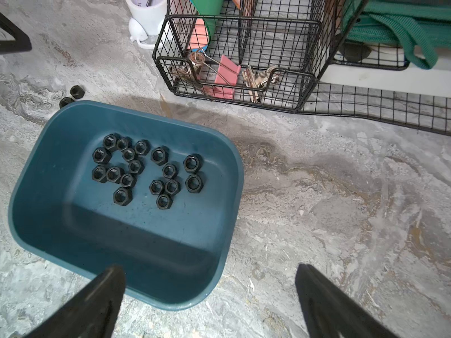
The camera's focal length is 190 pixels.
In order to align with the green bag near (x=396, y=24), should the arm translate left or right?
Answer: right
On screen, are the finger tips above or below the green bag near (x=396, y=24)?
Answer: below
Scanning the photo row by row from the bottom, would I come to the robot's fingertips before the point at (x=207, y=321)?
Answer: no
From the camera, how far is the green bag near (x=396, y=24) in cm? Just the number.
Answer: 15.4
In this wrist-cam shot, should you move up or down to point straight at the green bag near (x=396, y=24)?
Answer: up
